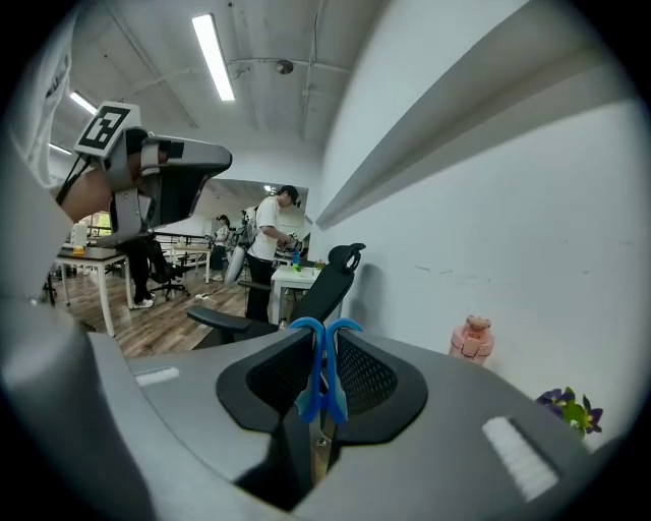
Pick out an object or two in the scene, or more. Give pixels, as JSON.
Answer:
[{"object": "scissors", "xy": [322, 380]}]

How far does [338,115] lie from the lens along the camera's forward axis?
4.809ft

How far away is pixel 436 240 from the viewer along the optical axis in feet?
1.397

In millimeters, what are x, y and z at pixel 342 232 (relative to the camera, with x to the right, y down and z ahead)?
(144, -225, 1454)

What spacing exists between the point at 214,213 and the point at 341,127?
466.5 centimetres

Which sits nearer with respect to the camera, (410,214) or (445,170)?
(445,170)

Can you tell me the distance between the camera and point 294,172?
2506 millimetres

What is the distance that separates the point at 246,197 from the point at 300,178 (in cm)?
332.4

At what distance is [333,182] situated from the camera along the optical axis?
4.450ft

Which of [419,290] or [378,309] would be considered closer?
[419,290]

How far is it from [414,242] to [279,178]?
8.580 feet

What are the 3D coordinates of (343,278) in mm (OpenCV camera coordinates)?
(70, 98, 663)

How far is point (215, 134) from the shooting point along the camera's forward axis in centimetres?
214.8

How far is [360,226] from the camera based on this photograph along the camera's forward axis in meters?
1.039

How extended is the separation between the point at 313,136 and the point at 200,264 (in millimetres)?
4690

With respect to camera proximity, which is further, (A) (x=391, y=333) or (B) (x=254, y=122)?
(B) (x=254, y=122)

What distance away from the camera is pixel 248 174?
236.7 centimetres

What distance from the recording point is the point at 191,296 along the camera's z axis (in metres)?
1.974
